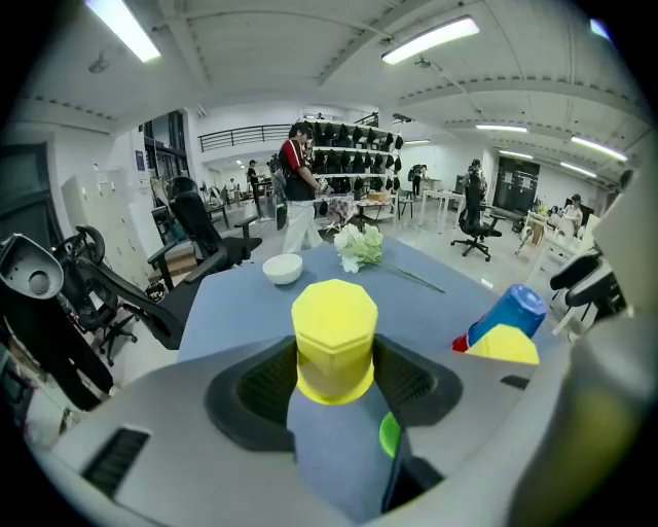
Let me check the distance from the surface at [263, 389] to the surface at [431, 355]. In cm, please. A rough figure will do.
9

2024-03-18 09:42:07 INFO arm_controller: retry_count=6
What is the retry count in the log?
The retry count is 6.

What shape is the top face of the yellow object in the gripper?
It is roughly octagonal.

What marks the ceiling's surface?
Long raised beams and ridges

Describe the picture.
A gripper holds a yellow object over a blue-grey table with a white bowl, a white flower and a blue cup, in a bright workspace with office chairs and people.

